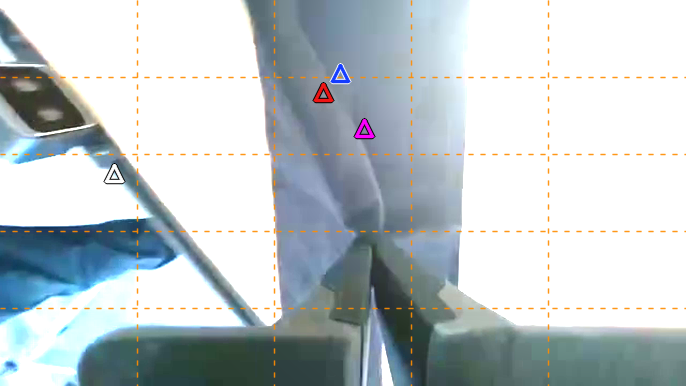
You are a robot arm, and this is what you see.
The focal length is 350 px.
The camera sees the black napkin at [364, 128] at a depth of 8 in.
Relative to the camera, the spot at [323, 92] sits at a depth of 8 in.
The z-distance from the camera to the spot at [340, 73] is 8 in.
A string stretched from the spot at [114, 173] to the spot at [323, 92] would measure 6 in.
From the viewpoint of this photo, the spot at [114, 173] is 9 in away.
